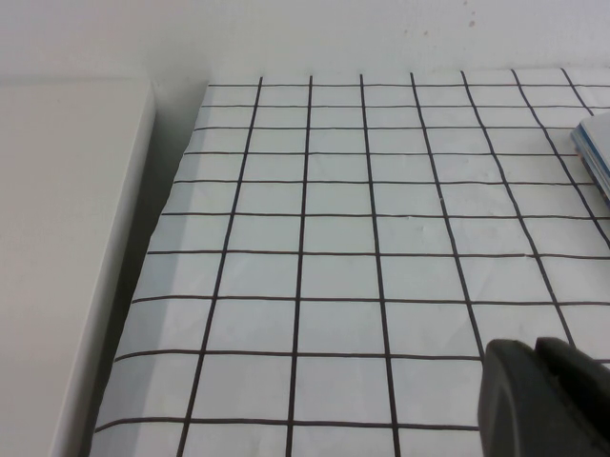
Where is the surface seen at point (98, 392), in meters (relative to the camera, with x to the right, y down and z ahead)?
(-0.118, 0.092, 0.339)

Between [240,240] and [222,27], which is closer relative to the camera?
[240,240]

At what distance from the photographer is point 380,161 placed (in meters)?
0.494

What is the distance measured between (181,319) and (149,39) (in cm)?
36.3

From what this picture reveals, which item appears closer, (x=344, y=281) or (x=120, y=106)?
(x=344, y=281)

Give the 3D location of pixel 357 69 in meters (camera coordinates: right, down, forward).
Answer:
(0.060, -0.178, 0.612)

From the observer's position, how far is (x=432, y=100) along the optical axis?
0.573m

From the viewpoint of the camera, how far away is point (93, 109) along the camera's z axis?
1.897 feet

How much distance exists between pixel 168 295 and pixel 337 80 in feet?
1.122

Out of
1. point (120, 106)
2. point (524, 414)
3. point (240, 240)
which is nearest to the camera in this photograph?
point (524, 414)

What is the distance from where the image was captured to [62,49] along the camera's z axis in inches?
23.92

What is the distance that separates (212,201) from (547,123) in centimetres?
31.2

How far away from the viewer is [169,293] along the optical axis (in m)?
0.373

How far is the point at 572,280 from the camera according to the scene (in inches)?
14.75

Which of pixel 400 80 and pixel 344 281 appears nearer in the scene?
pixel 344 281

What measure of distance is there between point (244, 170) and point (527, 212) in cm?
22.7

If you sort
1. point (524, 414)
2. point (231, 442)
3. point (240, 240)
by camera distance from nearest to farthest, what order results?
1. point (524, 414)
2. point (231, 442)
3. point (240, 240)

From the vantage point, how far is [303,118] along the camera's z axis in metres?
0.557

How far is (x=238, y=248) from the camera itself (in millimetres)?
406

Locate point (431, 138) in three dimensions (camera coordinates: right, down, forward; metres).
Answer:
(0.117, -0.088, 0.518)

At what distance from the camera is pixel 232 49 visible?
1.974 ft

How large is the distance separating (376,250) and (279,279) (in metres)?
0.073

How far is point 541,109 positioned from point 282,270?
31.9 centimetres
